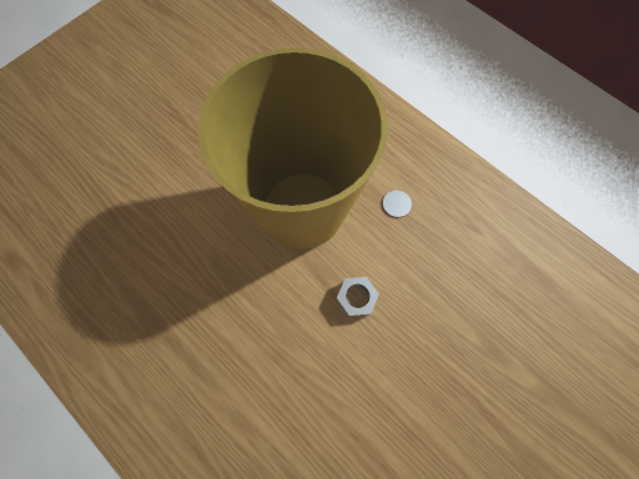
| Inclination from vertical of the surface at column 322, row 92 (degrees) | 7 deg |
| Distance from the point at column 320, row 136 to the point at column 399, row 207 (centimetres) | 8.6 cm |
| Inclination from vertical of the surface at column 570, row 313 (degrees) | 90 deg |
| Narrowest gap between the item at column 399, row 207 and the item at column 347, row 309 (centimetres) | 5.5 cm |
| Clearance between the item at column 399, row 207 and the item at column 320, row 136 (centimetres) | 3.0 cm |
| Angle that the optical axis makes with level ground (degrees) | 73 deg |
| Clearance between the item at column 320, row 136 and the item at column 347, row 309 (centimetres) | 3.1 cm |
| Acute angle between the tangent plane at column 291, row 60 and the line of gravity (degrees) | 7 deg |
